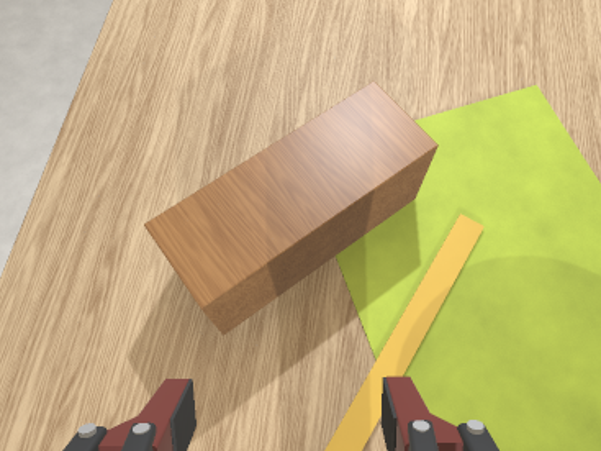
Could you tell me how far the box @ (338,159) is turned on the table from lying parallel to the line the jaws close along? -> 37°
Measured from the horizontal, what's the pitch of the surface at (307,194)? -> 0°
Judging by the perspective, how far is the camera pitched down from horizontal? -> 65°
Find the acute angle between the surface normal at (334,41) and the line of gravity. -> 0°
